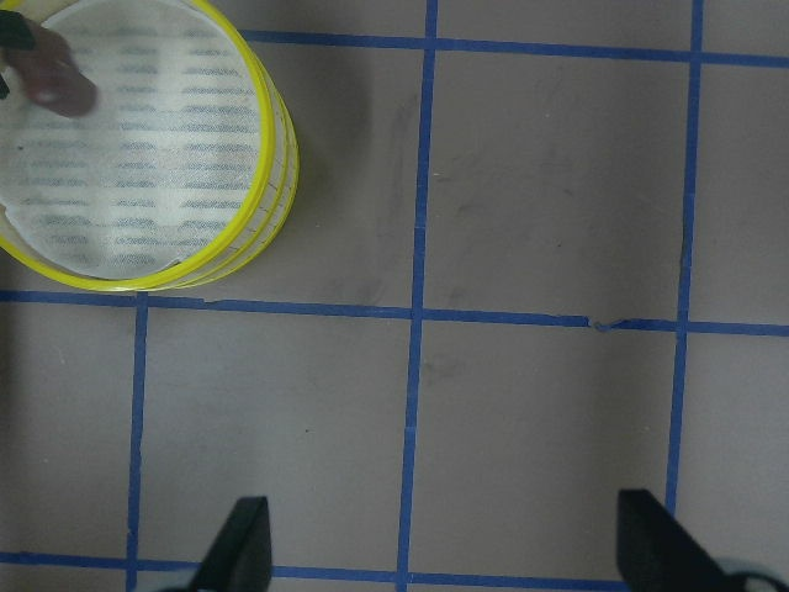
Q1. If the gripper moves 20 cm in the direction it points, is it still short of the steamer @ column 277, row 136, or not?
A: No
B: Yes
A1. B: Yes

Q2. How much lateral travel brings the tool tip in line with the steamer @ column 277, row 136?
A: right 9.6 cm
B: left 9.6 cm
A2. B: left 9.6 cm

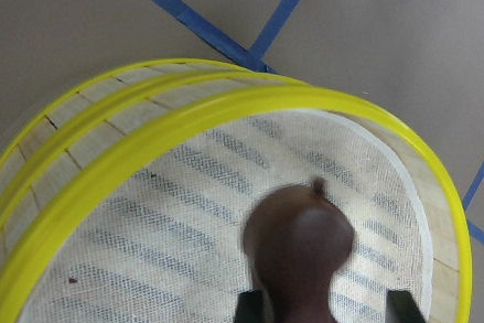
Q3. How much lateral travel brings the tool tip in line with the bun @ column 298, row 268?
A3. Left 0.8 cm.

